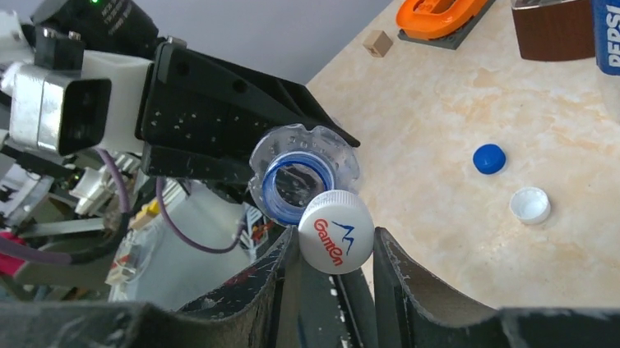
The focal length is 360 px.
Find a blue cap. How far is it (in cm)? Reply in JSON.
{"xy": [490, 157], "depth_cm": 35.4}
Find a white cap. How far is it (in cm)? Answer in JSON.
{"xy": [335, 226], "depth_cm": 13.5}
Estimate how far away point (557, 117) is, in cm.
34.2
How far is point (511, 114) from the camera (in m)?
0.376
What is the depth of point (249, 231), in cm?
57.8
